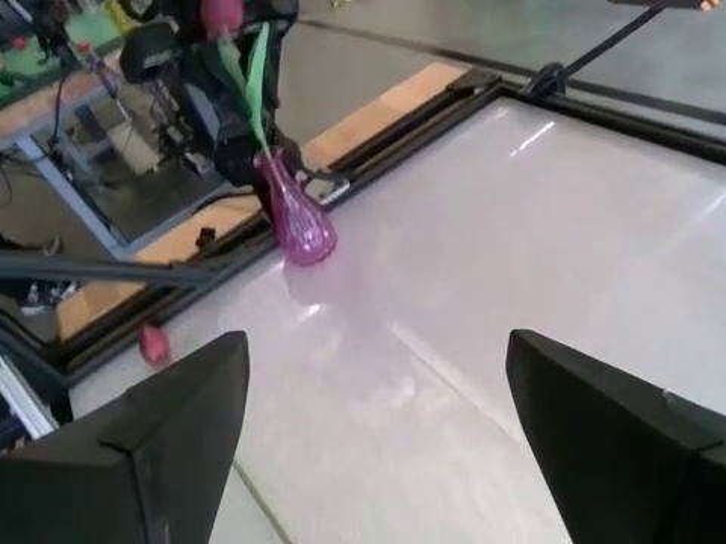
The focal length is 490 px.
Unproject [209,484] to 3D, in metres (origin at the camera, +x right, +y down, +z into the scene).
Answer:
(-0.026, 0.035, 0.080)

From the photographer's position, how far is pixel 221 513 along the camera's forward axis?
1.387ft

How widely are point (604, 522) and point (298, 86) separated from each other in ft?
10.387

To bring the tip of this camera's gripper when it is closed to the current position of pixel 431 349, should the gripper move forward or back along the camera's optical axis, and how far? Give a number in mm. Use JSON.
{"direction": "forward", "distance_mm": 366}

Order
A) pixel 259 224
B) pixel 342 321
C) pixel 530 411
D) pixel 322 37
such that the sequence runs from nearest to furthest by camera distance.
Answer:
pixel 530 411 < pixel 342 321 < pixel 259 224 < pixel 322 37

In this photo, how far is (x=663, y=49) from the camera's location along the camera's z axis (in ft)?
7.116

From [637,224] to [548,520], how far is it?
311mm

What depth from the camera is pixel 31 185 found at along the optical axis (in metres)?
2.301

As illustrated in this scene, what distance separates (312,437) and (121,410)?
40.6cm

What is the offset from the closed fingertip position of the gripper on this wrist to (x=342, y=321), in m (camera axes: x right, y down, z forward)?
(-0.027, 0.036, 0.422)

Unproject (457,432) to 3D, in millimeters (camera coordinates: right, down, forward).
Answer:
(79, 135, 414)

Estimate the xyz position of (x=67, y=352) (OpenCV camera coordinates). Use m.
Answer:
(-0.382, 0.105, 0.610)

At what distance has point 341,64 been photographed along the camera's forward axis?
3019 millimetres

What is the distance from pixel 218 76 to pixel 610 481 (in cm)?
46.6

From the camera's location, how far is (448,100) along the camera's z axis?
74.5 centimetres

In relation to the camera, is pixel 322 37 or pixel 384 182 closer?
pixel 384 182

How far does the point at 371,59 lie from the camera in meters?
2.944

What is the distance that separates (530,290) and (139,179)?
88.14 inches

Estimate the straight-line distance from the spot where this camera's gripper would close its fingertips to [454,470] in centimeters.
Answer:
32.5

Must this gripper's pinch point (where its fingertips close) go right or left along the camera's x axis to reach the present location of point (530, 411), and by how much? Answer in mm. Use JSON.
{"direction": "right", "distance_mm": 30}

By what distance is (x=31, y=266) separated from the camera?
493mm

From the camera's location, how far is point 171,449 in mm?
65

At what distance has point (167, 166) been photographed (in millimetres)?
2315

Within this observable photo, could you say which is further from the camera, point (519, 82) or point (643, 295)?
point (519, 82)

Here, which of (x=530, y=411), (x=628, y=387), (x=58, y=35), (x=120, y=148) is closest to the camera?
(x=628, y=387)

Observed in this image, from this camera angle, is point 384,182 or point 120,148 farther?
point 120,148

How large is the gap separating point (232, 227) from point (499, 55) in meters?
2.315
